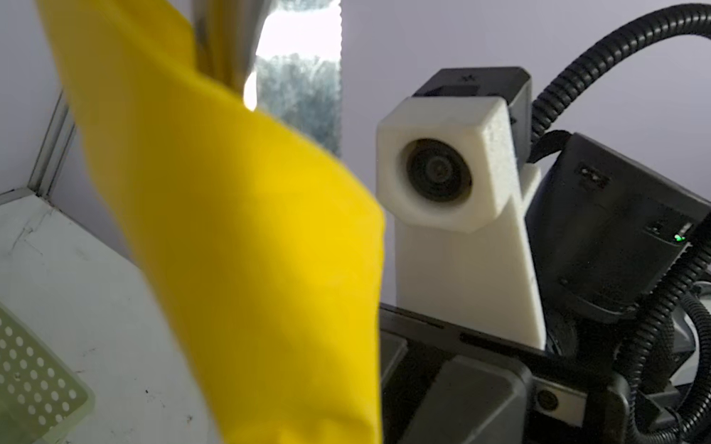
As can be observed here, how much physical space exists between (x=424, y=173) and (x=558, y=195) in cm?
10.5

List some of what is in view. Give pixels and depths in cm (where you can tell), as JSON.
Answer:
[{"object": "pale green perforated basket", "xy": [34, 374], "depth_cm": 44.7}, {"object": "blade", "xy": [304, 4]}, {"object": "napkin", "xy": [256, 240]}]

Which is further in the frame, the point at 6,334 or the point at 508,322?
the point at 6,334

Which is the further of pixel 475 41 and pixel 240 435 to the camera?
pixel 475 41

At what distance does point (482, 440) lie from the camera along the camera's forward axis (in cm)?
13.6

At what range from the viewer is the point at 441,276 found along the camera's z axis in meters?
0.169

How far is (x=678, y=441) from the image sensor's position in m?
0.269

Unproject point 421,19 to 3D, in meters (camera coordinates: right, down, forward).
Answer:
(0.087, -0.266, 0.680)

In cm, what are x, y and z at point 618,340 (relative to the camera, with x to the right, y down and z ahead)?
(10.9, 4.7, 22.4)

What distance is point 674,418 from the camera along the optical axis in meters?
0.268

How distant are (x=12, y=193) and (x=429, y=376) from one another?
799mm

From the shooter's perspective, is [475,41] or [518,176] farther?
[475,41]

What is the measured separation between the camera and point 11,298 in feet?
1.806

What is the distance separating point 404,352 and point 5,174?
2.551ft

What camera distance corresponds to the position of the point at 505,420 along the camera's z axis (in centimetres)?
14.2

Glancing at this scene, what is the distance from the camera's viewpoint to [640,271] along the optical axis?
0.216m

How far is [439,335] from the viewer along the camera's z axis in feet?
0.545

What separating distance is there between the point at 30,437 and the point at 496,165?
51.9 cm
